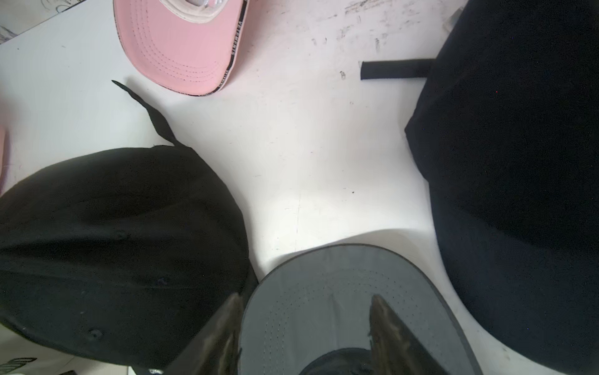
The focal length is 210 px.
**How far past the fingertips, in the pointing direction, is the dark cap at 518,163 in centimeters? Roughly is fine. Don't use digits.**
Four centimetres.

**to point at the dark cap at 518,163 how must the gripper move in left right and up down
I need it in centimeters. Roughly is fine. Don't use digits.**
Right eleven centimetres / up five centimetres.

